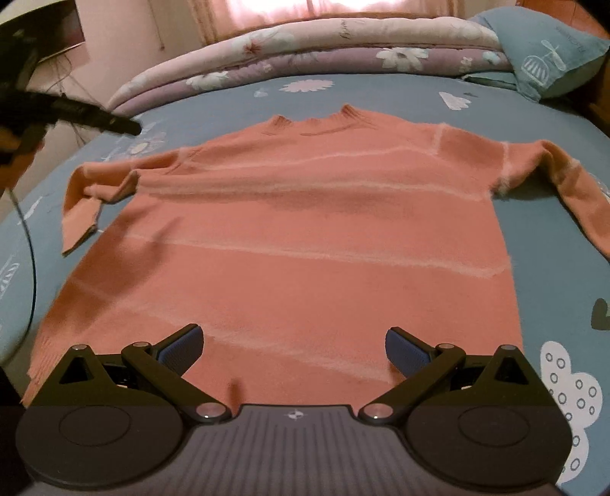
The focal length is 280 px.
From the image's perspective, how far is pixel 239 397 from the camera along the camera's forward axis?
163mm

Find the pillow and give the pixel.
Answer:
(553, 53)

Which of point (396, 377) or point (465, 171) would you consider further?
point (465, 171)

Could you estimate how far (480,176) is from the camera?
0.833 ft

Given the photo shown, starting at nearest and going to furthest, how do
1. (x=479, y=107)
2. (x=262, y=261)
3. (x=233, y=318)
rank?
(x=233, y=318)
(x=262, y=261)
(x=479, y=107)

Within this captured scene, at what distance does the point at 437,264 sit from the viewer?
197 millimetres

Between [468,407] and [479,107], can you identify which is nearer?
[468,407]

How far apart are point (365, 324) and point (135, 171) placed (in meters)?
0.411

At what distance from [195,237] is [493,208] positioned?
0.300 m

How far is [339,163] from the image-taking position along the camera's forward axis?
0.318 m

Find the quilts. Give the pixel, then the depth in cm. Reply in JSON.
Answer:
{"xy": [305, 50], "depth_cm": 76.2}

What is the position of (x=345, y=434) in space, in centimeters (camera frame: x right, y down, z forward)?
(1.1, 3.6, 5.2)

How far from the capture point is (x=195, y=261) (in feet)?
0.839

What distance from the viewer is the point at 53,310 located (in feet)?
0.806

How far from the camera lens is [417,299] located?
0.602 ft

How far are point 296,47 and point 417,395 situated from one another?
40.27 inches

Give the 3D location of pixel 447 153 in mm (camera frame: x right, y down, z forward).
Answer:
(183, -130, 290)

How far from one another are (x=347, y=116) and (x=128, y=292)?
397mm

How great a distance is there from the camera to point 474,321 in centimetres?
16.1
